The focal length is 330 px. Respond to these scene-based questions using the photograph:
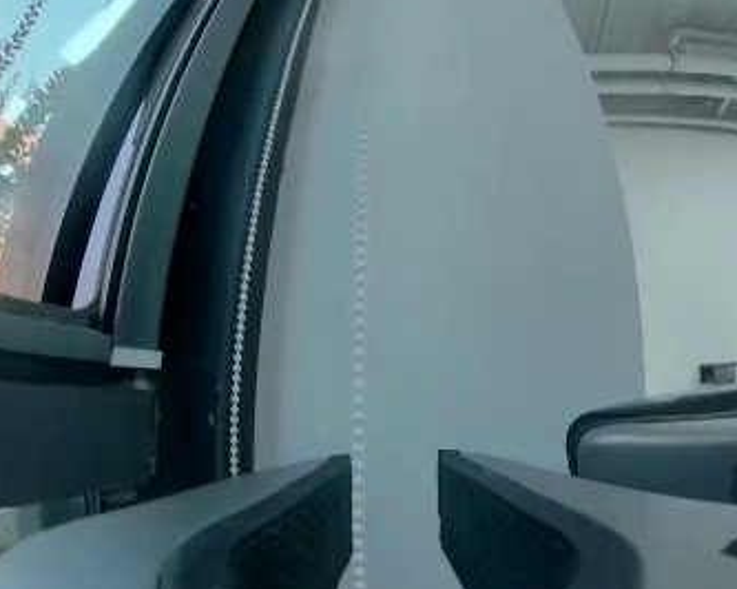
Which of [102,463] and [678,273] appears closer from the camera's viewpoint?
[102,463]

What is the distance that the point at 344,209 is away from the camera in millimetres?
219

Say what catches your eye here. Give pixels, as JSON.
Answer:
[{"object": "bead chain", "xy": [359, 313]}]

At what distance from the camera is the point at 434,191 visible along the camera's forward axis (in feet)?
0.649

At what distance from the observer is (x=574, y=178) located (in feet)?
0.544

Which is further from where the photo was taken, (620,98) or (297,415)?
(620,98)

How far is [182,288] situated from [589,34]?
224.0 cm

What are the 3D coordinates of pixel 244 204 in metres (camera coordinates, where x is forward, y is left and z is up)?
(0.211, 0.082, 0.059)

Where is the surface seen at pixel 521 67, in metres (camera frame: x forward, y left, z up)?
(0.192, -0.104, 0.159)

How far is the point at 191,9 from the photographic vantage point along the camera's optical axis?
0.240 meters

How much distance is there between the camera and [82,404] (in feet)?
0.475

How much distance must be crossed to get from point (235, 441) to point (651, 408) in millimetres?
205

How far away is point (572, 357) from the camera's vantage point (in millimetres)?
150

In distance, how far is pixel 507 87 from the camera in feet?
0.634

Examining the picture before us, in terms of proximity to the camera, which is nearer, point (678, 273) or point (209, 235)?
point (209, 235)

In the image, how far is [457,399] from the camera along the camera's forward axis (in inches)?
6.62

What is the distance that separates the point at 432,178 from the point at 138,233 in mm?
178

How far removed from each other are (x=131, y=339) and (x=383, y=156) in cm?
19.2
